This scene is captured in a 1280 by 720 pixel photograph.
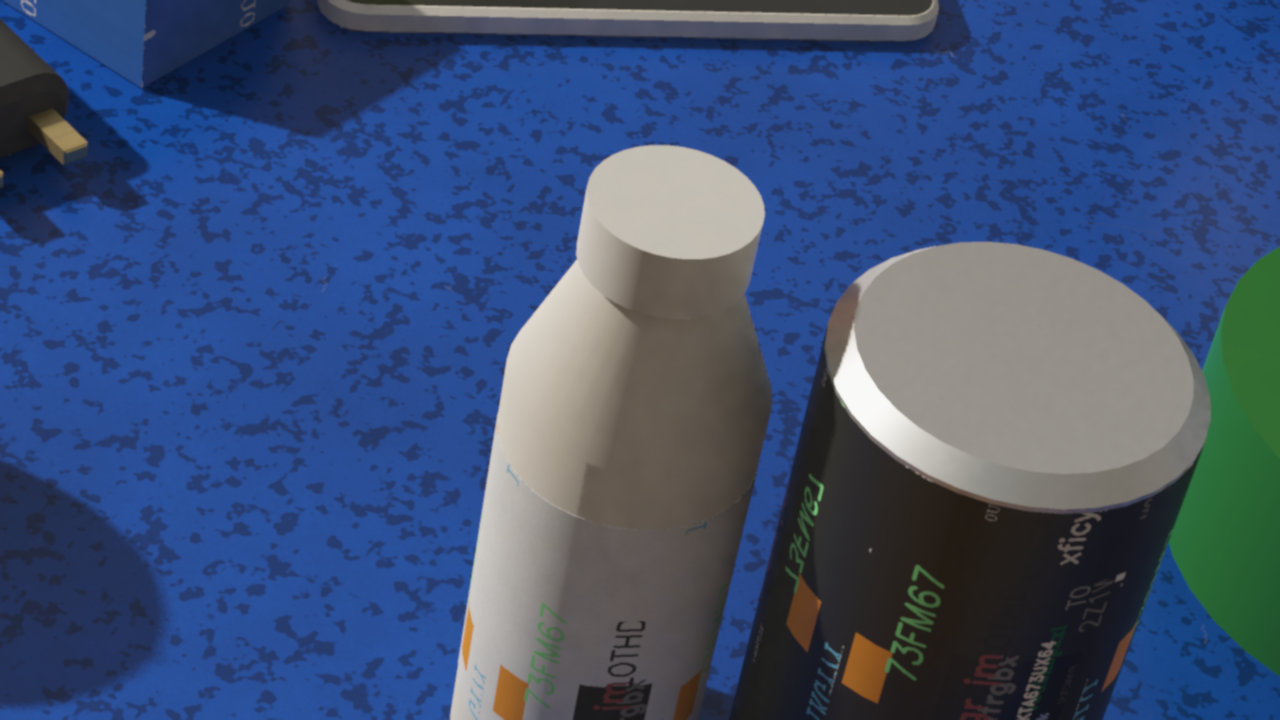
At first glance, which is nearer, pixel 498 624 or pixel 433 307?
pixel 498 624

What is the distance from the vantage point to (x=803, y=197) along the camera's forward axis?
73.7 centimetres

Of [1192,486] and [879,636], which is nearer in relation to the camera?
[879,636]

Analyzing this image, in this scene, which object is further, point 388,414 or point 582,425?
point 388,414

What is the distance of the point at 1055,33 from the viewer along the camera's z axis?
805 millimetres

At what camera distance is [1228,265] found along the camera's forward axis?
2.433 ft

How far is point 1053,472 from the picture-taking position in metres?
0.492

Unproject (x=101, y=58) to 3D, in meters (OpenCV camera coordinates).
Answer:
(-0.129, -0.072, 0.734)

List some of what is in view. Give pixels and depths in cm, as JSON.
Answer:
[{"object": "bottle", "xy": [623, 456], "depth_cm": 51.9}]

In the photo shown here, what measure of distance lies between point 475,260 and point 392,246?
19 millimetres

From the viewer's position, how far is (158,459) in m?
0.638

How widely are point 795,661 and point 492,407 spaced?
0.480ft

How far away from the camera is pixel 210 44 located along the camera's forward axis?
74.4cm

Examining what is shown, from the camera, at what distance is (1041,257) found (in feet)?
1.750

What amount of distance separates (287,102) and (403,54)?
0.119 feet

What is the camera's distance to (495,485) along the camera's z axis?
0.545m

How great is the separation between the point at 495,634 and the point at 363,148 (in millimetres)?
198

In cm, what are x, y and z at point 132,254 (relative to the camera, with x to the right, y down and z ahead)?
(-11.3, -2.4, 68.5)
